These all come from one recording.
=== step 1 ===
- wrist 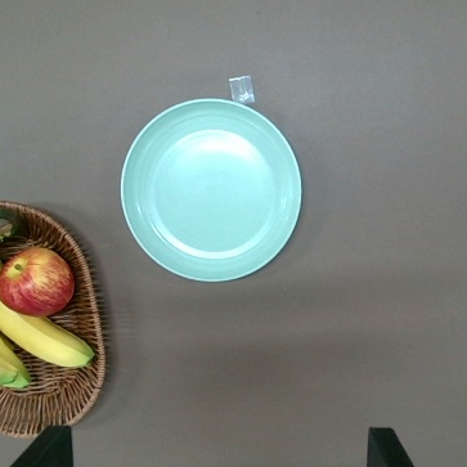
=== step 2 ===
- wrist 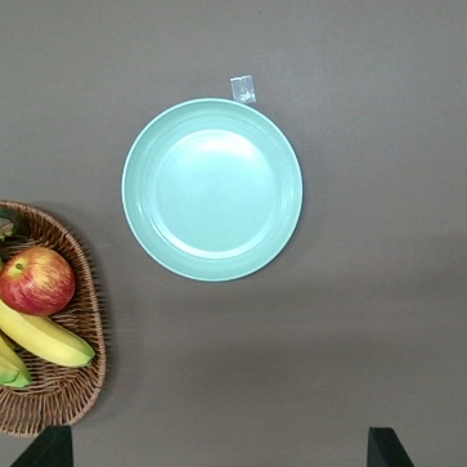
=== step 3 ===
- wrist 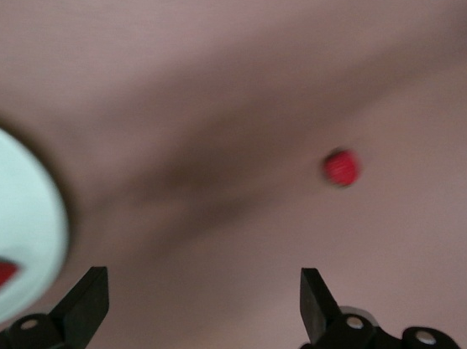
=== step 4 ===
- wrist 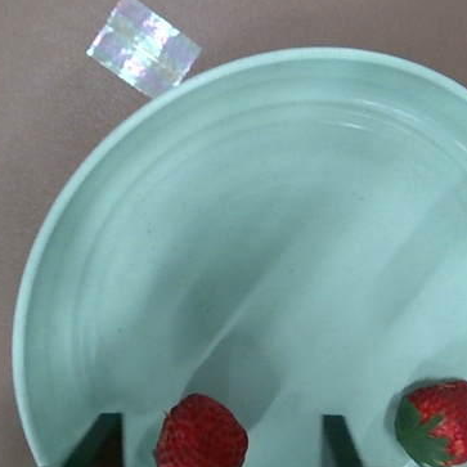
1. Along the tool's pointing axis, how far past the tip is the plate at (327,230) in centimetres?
2.4 cm
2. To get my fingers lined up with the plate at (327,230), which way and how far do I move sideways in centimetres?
3.7 cm right
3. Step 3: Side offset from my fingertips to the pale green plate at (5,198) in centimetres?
17.0 cm left
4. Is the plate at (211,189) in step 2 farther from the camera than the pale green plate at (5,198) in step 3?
yes
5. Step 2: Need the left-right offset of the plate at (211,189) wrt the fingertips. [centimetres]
3.7 cm left
